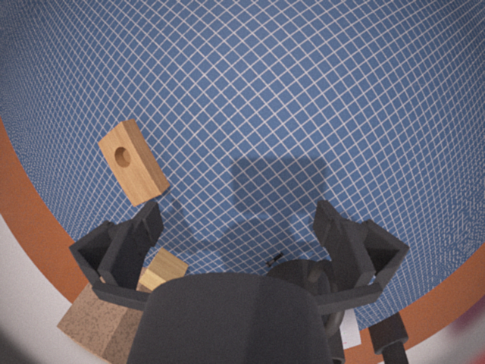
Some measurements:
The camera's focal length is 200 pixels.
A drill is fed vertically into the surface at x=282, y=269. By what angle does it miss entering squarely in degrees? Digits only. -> 90
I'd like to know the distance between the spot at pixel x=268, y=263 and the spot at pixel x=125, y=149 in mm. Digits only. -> 163
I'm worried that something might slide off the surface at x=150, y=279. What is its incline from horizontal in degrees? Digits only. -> 0
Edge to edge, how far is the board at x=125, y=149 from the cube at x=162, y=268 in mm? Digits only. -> 58
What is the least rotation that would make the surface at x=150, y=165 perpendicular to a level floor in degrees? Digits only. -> 0
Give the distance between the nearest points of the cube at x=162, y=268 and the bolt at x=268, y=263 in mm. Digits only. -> 82
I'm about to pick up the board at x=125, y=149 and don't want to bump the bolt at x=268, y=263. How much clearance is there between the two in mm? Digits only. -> 112
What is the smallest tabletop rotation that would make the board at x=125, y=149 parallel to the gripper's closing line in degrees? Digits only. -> 65
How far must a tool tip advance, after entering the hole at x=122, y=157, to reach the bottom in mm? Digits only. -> 11
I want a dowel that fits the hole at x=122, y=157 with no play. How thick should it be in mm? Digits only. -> 17
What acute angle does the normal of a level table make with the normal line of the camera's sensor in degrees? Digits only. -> 25
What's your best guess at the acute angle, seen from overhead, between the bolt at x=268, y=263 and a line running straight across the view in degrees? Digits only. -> 53
